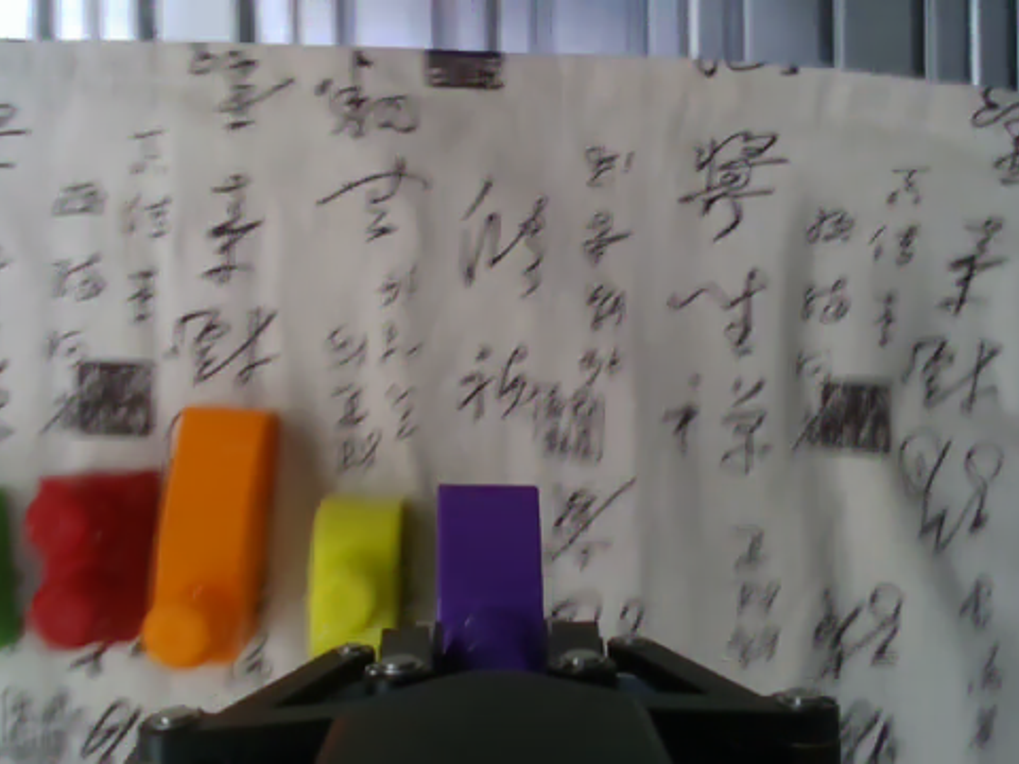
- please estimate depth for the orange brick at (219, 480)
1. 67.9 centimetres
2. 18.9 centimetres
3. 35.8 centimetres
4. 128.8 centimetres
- 3
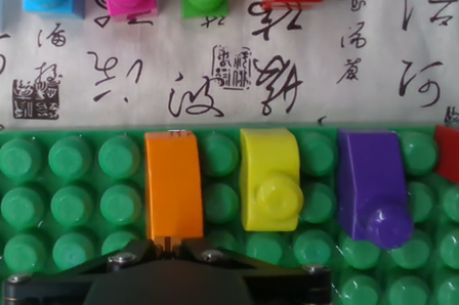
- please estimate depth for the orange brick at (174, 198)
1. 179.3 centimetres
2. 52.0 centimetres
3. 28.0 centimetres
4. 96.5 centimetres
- 3
